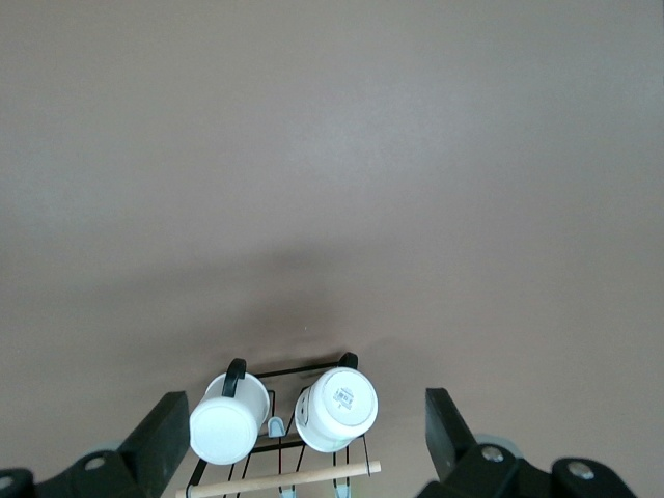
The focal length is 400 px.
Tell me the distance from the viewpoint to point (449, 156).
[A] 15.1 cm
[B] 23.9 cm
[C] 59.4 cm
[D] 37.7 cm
C
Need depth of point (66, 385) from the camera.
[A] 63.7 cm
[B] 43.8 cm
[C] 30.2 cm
A
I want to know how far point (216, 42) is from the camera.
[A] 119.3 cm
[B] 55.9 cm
B
